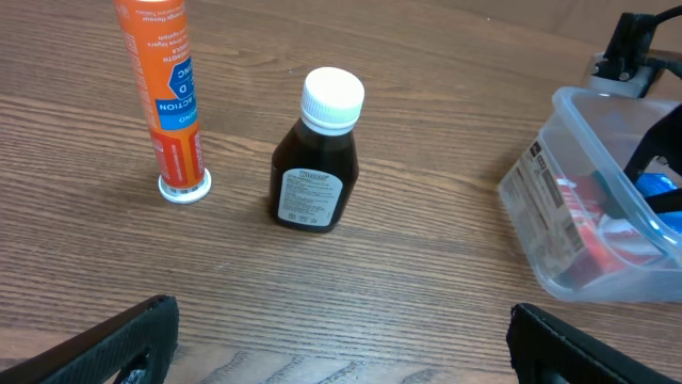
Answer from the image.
the white cap seen at [333, 97] physical width (inches): 1.1
Euclidean the white cap seen at [333, 97]–the container seen at [602, 246] (inches): 7.5
